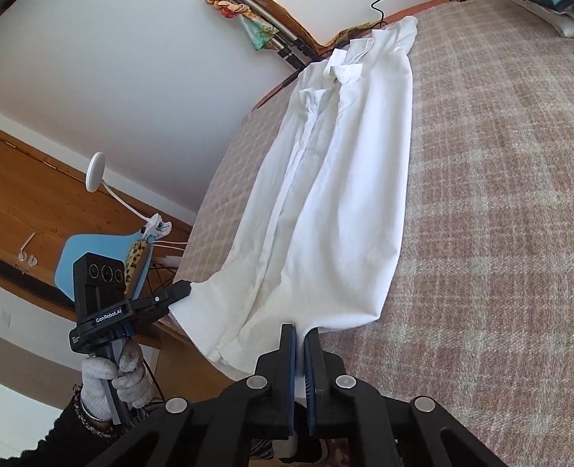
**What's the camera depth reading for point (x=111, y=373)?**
217 millimeters

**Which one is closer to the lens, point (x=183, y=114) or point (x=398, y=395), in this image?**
point (x=398, y=395)

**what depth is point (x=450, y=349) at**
108 millimeters

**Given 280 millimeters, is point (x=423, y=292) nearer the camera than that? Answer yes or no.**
yes

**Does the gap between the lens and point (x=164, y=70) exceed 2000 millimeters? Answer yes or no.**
no

